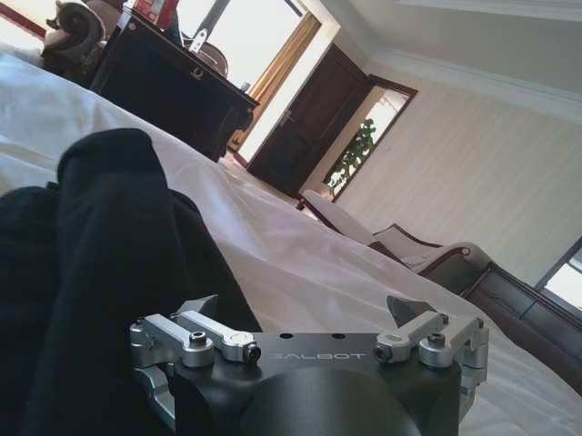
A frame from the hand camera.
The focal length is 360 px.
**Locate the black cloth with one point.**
100,272

